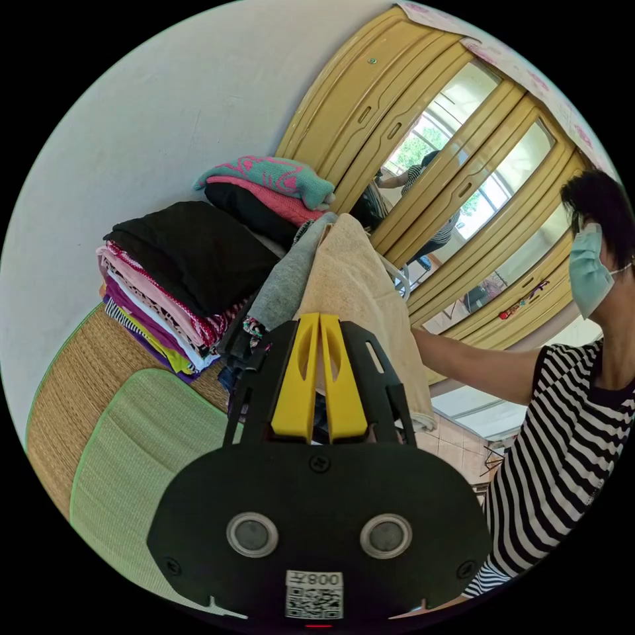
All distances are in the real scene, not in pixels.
The estimated distance from the point at (x=433, y=441) to the point at (x=300, y=165) is 307.5 cm.
The depth of the point at (x=433, y=441) minus the depth of the point at (x=205, y=373) comes out to 129.8 cm.
Seen from the camera, the point at (x=437, y=446) lies at a depth of 192.7 cm.
Of the point at (x=198, y=332) and the point at (x=257, y=170), the one with the larger depth is the point at (x=257, y=170).
